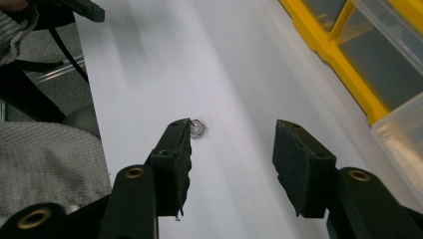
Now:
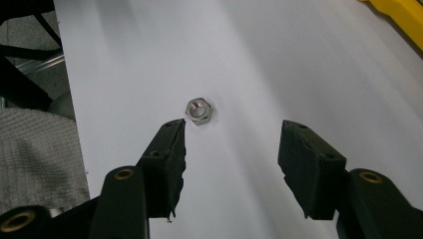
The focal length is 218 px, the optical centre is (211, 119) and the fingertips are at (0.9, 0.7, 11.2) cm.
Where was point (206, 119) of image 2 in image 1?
[200, 135]
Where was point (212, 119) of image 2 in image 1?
[205, 135]
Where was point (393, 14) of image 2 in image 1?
[331, 63]
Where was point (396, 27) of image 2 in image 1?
[335, 71]
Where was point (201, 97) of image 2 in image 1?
[196, 118]
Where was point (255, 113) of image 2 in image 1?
[236, 131]
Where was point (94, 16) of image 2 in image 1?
[112, 48]
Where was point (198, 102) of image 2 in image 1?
[194, 123]
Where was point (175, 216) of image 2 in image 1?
[183, 215]
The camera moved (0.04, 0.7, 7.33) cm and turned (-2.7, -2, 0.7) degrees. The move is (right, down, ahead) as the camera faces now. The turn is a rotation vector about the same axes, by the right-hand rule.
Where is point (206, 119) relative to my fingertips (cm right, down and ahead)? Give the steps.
Same point in image 1: (200, 135)
Lens distortion: small
With the camera's turn undone = (200, 135) rotated by (2.7, 2, -0.7) degrees = (208, 125)
Disparity in y = 125 - 119 = 6 px, too small to triangulate
Estimated depth ≈ 19.1 cm
Right of the camera = (x - centre x) · depth / focal length = (206 - 211) · 19.1 / 218 = -0.4 cm
Down from the camera = (y - centre y) · depth / focal length = (119 - 119) · 19.1 / 218 = 0.0 cm
From the fingertips = (right, down, depth) - fingertips = (-0.4, 0.0, 19.1) - (0.9, 0.7, 11.2) = (-1.3, -0.7, 7.9) cm
If I closed now, would that point be between the fingertips? no
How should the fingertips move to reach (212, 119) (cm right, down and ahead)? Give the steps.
Same point in image 1: (205, 135)
Lens distortion: small
With the camera's turn undone = (205, 135) rotated by (2.7, 2, -0.7) degrees = (213, 125)
Disparity in y = 125 - 119 = 6 px, too small to triangulate
Estimated depth ≈ 19.8 cm
Right of the camera = (x - centre x) · depth / focal length = (212 - 211) · 19.8 / 218 = 0.1 cm
Down from the camera = (y - centre y) · depth / focal length = (119 - 119) · 19.8 / 218 = 0.0 cm
From the fingertips = (right, down, depth) - fingertips = (0.1, 0.0, 19.8) - (0.9, 0.7, 11.2) = (-0.8, -0.7, 8.6) cm
If I closed now, would that point be between the fingertips? no
